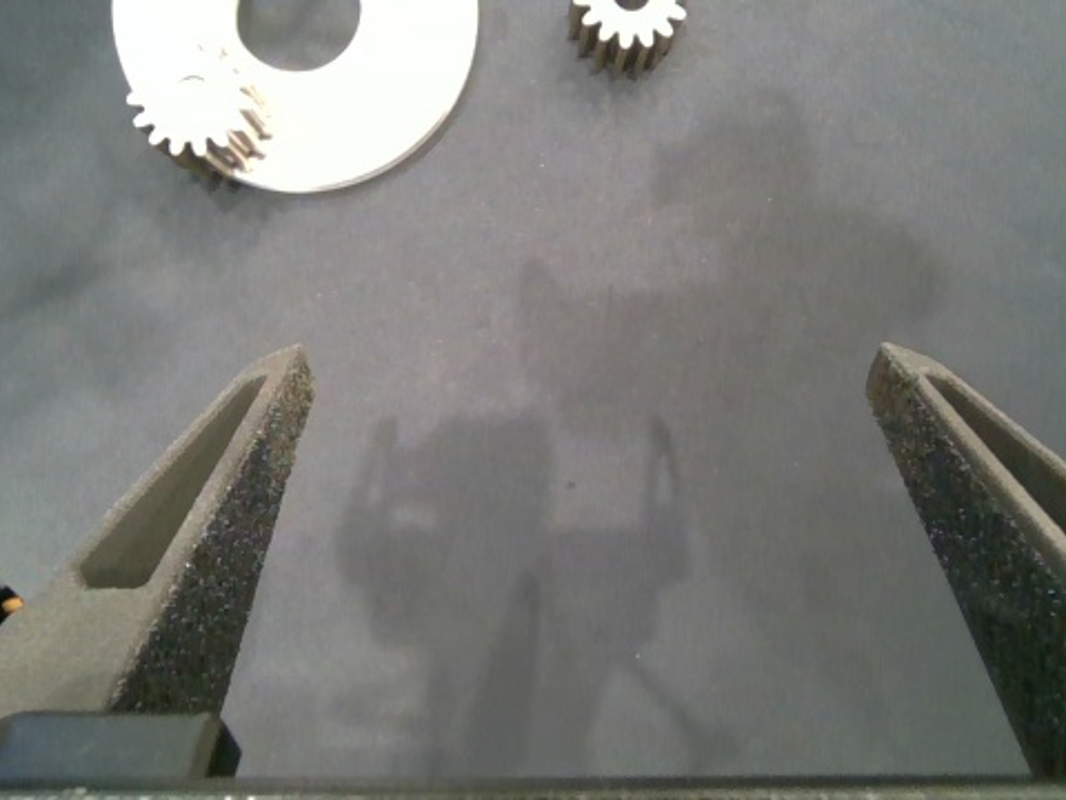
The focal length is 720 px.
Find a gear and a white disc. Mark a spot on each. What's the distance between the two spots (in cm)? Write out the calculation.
Gear: at (625, 34), depth: about 25.7 cm
White disc: at (363, 110), depth: about 27.3 cm
Gap across the image: about 9.9 cm
Depth gap = 27.3 - 25.7 = 1.6 cm
Straight-line distance = sqrt(gap across the image^2 + depth gap^2) = sqrt(9.9^2 + 1.6^2) = 10.0 cm
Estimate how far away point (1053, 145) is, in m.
0.287
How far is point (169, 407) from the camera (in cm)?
27.7
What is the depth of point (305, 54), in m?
0.279
